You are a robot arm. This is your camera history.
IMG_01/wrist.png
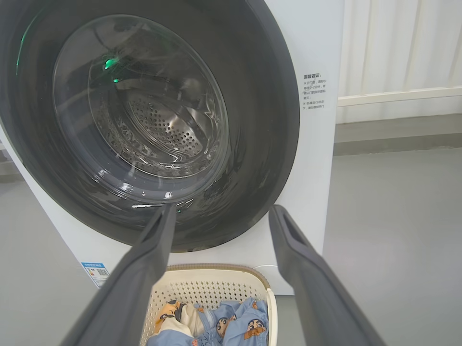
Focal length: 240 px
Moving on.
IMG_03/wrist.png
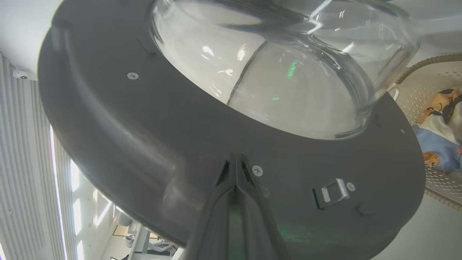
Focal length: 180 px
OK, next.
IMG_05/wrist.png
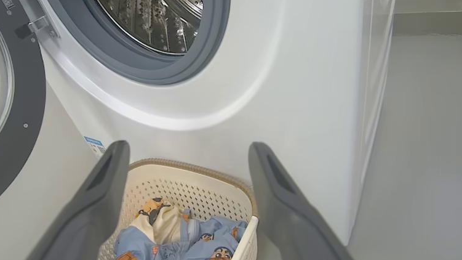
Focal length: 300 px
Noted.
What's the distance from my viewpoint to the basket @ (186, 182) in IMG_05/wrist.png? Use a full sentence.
From the look of it, the basket @ (186, 182) in IMG_05/wrist.png is 57.3 centimetres from the camera.
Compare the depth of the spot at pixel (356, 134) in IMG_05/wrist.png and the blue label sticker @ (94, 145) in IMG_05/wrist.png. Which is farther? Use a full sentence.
Between the spot at pixel (356, 134) in IMG_05/wrist.png and the blue label sticker @ (94, 145) in IMG_05/wrist.png, the object deeper in the scene is the blue label sticker @ (94, 145) in IMG_05/wrist.png.
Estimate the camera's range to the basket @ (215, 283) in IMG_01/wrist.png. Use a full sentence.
From the look of it, the basket @ (215, 283) in IMG_01/wrist.png is 52.6 centimetres from the camera.
